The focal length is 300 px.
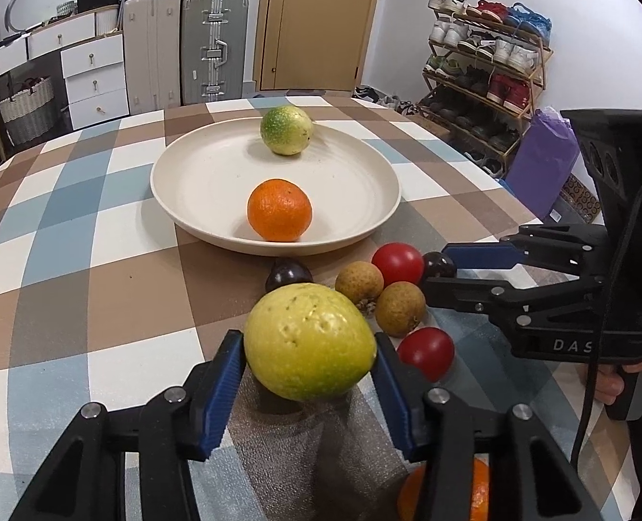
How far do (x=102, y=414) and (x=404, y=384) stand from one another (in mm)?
93

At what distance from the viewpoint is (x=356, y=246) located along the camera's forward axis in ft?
0.679

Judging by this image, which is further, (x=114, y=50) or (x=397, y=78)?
(x=397, y=78)

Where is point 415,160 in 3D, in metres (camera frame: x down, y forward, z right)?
(-0.120, 0.332, 0.115)

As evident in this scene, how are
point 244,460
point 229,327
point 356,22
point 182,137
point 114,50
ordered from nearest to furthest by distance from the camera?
point 244,460, point 229,327, point 182,137, point 114,50, point 356,22

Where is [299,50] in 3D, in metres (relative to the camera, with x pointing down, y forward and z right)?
(-1.573, 1.806, -0.142)

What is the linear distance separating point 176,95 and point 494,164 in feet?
5.657

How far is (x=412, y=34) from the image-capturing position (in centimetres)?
160.7

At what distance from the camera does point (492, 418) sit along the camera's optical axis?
2.71 inches

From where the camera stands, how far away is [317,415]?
0.124 metres

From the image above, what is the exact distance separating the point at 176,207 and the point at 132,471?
17.2 cm

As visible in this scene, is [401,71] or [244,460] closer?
[244,460]

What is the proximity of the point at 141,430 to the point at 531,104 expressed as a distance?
1642 mm

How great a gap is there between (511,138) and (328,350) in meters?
1.591

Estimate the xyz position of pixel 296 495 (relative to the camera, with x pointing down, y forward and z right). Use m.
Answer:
(0.099, 0.095, -0.009)

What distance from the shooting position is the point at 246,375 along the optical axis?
0.131 metres

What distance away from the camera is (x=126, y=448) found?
5.8cm

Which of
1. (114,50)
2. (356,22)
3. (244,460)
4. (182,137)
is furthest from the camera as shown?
(356,22)

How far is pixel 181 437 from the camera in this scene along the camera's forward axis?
0.061 metres

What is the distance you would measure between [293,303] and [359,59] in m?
2.612

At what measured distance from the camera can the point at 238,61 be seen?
1274 mm

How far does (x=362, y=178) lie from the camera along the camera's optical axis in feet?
0.863

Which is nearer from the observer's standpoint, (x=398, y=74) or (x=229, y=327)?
(x=229, y=327)
